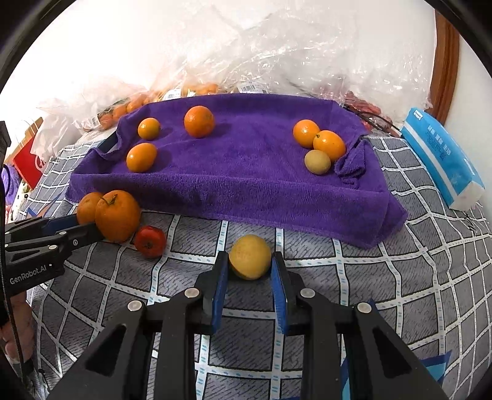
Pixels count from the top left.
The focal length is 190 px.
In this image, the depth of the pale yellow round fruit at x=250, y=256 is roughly 0.11 m.
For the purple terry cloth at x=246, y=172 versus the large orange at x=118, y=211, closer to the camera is the large orange.
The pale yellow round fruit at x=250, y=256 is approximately 0.03 m in width.
